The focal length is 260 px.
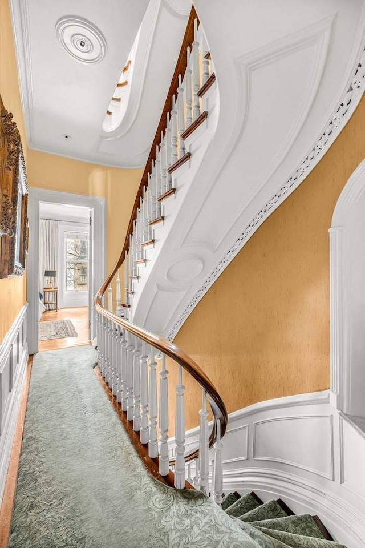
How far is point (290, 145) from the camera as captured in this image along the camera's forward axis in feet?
5.87

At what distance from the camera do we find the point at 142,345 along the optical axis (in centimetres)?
170

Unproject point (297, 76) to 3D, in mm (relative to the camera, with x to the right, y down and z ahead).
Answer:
(640, -1098, 1440)

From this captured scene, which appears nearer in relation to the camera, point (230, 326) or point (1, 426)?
point (1, 426)

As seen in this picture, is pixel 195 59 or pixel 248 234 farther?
pixel 248 234

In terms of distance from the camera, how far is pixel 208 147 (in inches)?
66.5

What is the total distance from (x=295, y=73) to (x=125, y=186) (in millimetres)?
3404

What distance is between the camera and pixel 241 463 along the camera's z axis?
254 cm

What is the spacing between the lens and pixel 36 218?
372cm

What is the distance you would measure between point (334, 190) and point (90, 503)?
2.32 m

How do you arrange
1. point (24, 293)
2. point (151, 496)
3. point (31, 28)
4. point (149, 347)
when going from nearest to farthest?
1. point (151, 496)
2. point (149, 347)
3. point (31, 28)
4. point (24, 293)

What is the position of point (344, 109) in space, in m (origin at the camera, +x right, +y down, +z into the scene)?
(1.01, -1.02, 1.61)

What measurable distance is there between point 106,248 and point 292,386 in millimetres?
3254

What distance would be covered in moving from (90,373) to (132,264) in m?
1.31

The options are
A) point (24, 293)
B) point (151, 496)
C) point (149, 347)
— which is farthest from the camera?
point (24, 293)

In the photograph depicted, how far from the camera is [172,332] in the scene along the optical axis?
3.52m

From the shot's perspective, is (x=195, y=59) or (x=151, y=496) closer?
(x=151, y=496)

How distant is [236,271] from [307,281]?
2.70 feet

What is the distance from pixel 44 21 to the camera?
2.14 metres

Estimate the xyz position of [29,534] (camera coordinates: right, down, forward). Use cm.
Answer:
(-65, 111, 110)

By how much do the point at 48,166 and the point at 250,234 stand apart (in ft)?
10.4

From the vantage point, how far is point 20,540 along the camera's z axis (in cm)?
108

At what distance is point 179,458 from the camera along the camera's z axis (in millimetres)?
1364
